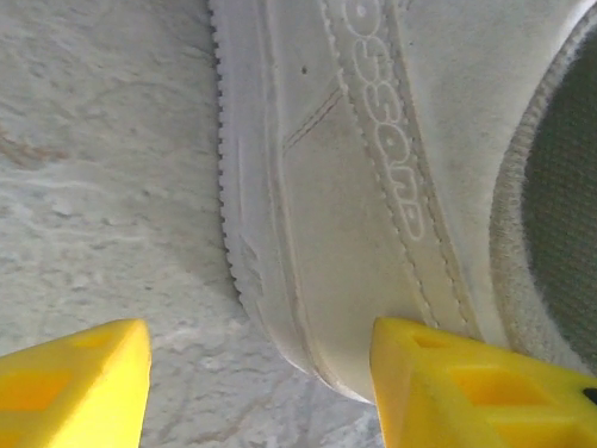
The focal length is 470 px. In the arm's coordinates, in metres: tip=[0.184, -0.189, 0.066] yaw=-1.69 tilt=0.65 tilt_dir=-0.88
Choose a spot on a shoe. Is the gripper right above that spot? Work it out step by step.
Shoe: pixel (423, 36)
Spot straight below the gripper: (175, 286)
Error right in the image: about 0.022 m
Error up in the image: about 0.058 m
Image right, in the arm's axes = (cos(yaw), sin(yaw)) = (cos(-1.69), sin(-1.69)) = (-0.119, -0.993)
Image up, in the arm's axes = (-sin(yaw), cos(yaw)) = (0.993, -0.119)
Move = error right * image right + error up * image up = 0.022 * (-0.119, -0.993) + 0.058 * (0.993, -0.119) = (0.055, -0.029) m
New position = tip + move = (0.184, -0.189) + (0.055, -0.029) = (0.239, -0.218) m
Length of the move = sqrt(0.055^2 + (-0.029)^2) = 0.062 m
Lined up (within 0.02 m)? 0.062 >= 0.02, so no
